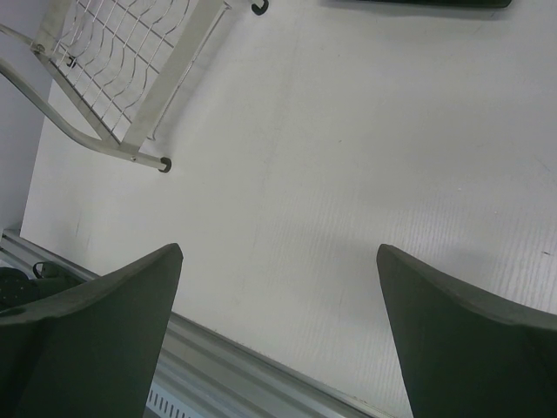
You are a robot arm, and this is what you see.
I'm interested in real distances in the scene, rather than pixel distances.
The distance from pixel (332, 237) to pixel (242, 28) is 31.5 cm.
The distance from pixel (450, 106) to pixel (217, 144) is 28.7 cm.
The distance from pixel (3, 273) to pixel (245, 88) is 44.5 cm.
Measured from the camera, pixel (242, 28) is 46.3 cm away.
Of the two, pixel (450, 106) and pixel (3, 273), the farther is pixel (3, 273).
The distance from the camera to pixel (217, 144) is 46.5 cm.
